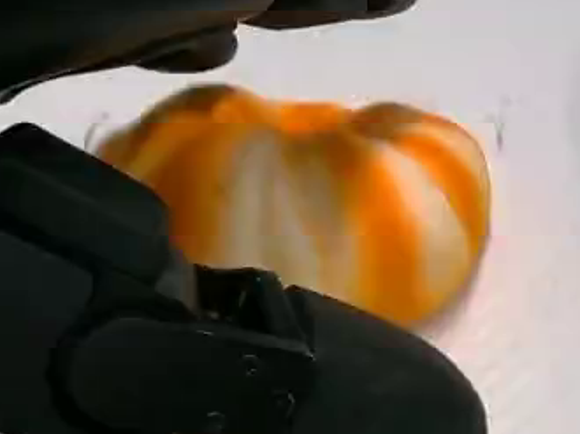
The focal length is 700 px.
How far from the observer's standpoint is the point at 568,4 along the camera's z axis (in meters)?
0.261

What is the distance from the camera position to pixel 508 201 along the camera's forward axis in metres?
0.199

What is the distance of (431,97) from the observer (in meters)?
0.239

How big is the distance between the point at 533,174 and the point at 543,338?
57mm

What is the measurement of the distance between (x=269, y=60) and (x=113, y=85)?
0.064m

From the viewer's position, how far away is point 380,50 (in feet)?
0.868

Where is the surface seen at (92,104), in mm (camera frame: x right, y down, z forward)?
(-77, -44, 270)

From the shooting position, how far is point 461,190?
16.0cm

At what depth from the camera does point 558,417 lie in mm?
152

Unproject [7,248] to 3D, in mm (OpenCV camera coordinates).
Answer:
(-30, 3, 74)

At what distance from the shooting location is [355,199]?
0.488ft

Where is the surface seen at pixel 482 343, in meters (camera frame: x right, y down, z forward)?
(0.046, 0.030, 0.168)

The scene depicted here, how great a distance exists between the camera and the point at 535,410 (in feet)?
0.505

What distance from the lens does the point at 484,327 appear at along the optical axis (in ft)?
0.560
